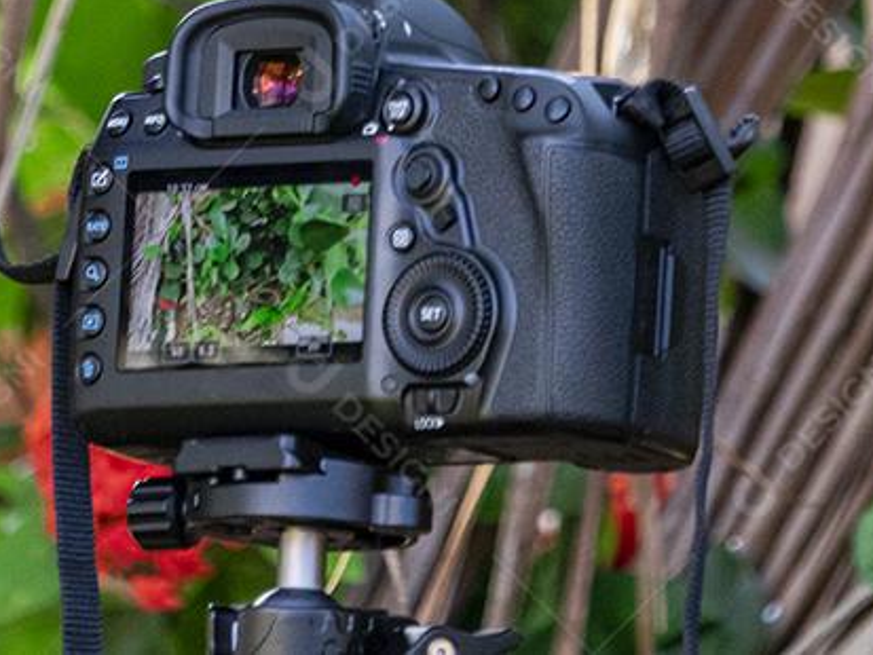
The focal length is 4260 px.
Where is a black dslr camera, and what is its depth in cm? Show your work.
Pixel: (392, 244)
Edge pixels: (72, 220), (715, 271)
Size in pixels = √((715 − 72)² + (271 − 220)²) = 645 px
Actual size ≈ 15.0 cm
Distance from the camera = focal length × actual size / size in pixels = 4260 × 15.0 / 645 = 99.1 cm
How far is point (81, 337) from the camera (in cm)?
100.3
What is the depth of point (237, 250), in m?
0.986
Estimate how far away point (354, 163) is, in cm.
98.2
